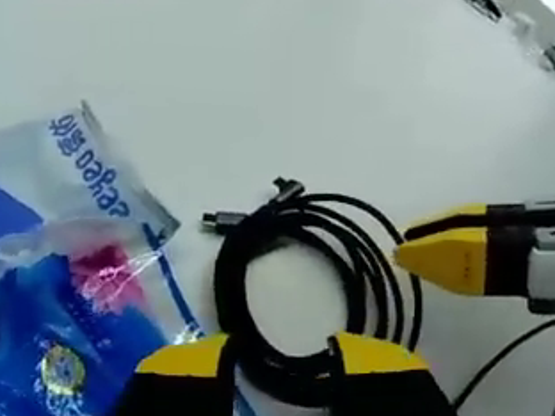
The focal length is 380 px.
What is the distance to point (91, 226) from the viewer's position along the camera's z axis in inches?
5.52

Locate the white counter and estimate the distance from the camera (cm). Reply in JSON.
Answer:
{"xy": [233, 50], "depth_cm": 31.2}

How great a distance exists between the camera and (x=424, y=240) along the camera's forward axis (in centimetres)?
16.4

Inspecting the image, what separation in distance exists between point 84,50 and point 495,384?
0.390 metres

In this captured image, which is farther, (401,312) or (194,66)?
(194,66)

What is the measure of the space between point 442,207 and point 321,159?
115 millimetres

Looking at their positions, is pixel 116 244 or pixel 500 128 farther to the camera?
pixel 500 128

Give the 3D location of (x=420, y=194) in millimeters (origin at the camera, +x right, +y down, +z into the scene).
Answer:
(117, -9, 292)

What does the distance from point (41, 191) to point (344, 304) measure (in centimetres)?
17.5

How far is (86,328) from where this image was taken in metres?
0.122

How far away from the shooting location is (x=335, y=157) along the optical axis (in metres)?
0.278

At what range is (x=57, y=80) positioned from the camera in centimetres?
22.0

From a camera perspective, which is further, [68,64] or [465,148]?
[465,148]

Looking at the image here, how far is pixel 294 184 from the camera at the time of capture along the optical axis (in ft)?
0.733

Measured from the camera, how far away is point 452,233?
15.6 cm

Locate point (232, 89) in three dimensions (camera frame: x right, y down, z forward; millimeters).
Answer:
(-35, -91, 279)

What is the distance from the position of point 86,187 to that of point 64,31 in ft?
0.567

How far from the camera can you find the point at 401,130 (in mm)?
336
